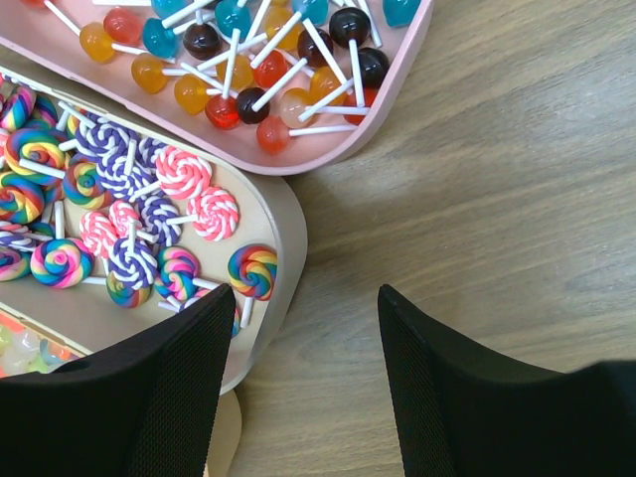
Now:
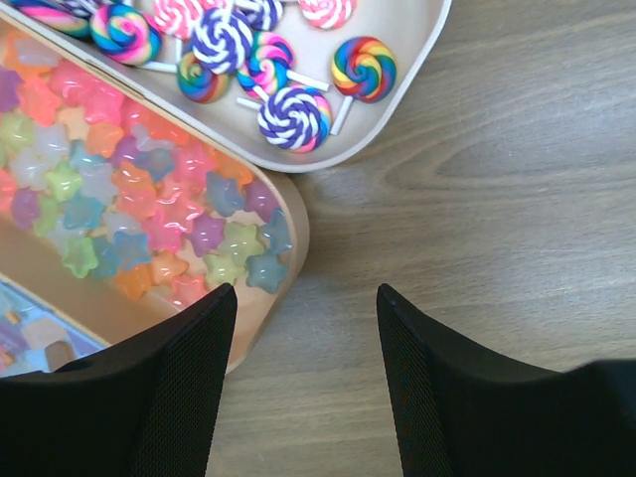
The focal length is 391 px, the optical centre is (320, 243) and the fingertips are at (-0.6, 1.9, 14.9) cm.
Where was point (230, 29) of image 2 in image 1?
[136, 256]
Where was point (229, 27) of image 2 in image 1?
[135, 254]
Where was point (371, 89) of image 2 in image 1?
[264, 292]
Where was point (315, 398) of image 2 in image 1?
out of view
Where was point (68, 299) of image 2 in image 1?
out of view
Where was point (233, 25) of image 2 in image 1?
[137, 253]
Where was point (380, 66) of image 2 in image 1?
[268, 272]
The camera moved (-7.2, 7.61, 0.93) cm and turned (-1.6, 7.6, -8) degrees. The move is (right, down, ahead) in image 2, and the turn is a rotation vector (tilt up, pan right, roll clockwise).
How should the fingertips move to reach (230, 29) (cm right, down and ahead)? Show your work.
Match in image 1: (136, 256)
Lens distortion: small
Without the rotation = (136, 256) rotated by (1.6, -7.6, 8) degrees = (69, 214)
Shift in y = 214 − 29 = 185 px
Pixels from centre = 214 − 243 = -29 px
Depth = (focal length × move down − pixels from centre × move ahead) ÷ shift = (391 × 7.61 − (-29) × 0.93) ÷ 185 = (2975.51 − (-26.97)) ÷ 185 = 3002.48 ÷ 185 = 16.2 cm
Right of the camera = (x − centre x) × depth ÷ focal length = (230 − 320) × 16.2 ÷ 391 = -3.7 cm
Down from the camera = (y − centre y) × depth ÷ focal length = (29 − 243) × 16.2 ÷ 391 = -8.9 cm
From the fingertips = (right, down, depth) − fingertips = (-3.7, -8.9, 16.2) − (-0.6, 1.9, 14.9) = (-3.1, -10.8, 1.3) cm
Between the fingers? no
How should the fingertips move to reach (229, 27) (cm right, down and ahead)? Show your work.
Match in image 1: (135, 254)
Lens distortion: small
Without the rotation = (135, 254) rotated by (1.6, -7.6, 8) degrees = (68, 212)
Shift in y = 212 − 27 = 185 px
Pixels from centre = 212 − 243 = -31 px
Depth = (focal length × move down − pixels from centre × move ahead) ÷ shift = (391 × 7.61 − (-31) × 0.93) ÷ 185 = (2975.51 − (-28.83)) ÷ 185 = 3004.34 ÷ 185 = 16.2 cm
Right of the camera = (x − centre x) × depth ÷ focal length = (229 − 320) × 16.2 ÷ 391 = -3.8 cm
Down from the camera = (y − centre y) × depth ÷ focal length = (27 − 243) × 16.2 ÷ 391 = -8.9 cm
From the fingertips = (right, down, depth) − fingertips = (-3.8, -8.9, 16.2) − (-0.6, 1.9, 14.9) = (-3.2, -10.8, 1.3) cm
Between the fingers? no
